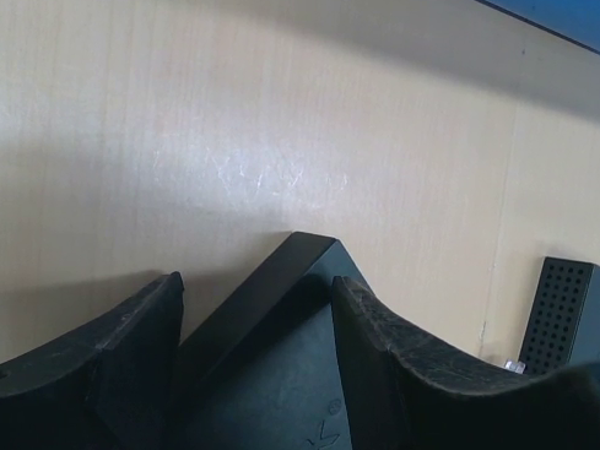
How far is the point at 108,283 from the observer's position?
0.137 m

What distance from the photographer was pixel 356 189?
0.187 meters

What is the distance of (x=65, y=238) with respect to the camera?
0.427 ft

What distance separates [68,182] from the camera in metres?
0.129

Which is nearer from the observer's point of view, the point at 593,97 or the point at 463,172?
the point at 463,172

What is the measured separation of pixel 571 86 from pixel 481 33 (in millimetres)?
77

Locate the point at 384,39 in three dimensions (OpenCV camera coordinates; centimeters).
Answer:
(3.3, -7.2, 18.8)

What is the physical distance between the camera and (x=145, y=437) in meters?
0.108

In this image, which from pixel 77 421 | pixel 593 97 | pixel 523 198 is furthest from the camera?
pixel 593 97

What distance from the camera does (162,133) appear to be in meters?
0.143

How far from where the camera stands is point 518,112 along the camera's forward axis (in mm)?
239

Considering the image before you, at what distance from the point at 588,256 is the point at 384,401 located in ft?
0.844

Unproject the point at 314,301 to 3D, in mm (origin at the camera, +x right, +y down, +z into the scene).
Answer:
(4, 23, 146)

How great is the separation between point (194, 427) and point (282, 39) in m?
0.125

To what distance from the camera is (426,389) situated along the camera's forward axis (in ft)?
0.202

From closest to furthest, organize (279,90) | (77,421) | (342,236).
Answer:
(77,421) < (279,90) < (342,236)

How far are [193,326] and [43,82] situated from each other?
0.275ft

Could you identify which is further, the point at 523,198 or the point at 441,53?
the point at 523,198

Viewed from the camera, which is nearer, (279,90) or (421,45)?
(279,90)

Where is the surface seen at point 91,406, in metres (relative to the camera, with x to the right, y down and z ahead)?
(-0.034, 0.030, 0.077)

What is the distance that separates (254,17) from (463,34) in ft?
0.339

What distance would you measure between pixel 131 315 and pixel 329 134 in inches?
4.01

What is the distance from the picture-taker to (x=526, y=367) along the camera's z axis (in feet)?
0.831
